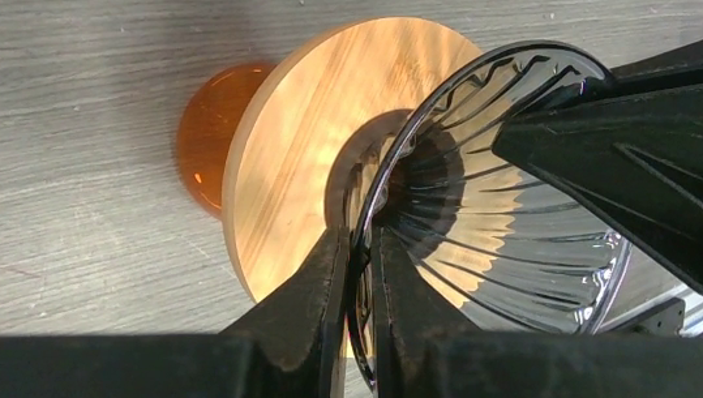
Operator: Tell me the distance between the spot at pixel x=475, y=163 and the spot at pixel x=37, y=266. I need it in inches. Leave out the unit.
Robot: 8.3
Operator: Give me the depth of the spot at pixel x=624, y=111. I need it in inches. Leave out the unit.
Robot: 5.8
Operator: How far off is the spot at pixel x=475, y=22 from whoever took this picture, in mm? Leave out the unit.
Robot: 376
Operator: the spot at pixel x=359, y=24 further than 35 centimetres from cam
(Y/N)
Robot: N.
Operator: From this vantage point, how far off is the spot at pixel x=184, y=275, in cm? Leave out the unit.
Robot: 31.1
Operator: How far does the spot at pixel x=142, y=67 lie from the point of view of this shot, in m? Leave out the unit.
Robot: 0.274
